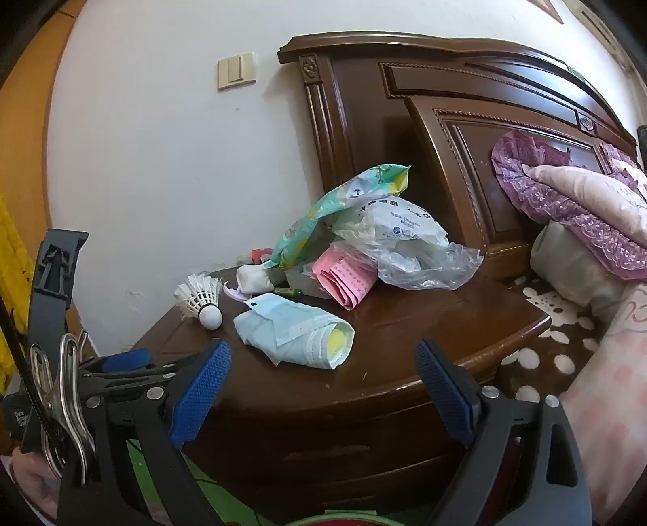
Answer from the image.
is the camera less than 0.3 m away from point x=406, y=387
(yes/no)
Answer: yes
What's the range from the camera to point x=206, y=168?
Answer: Point x=206, y=168 lies at roughly 0.465 m from the camera.
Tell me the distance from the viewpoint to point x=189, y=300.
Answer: From the lens, point x=189, y=300 is about 0.267 m away.
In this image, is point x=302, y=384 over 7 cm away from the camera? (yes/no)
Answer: yes
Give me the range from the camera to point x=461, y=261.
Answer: The range from the camera to point x=461, y=261 is 0.232 m.
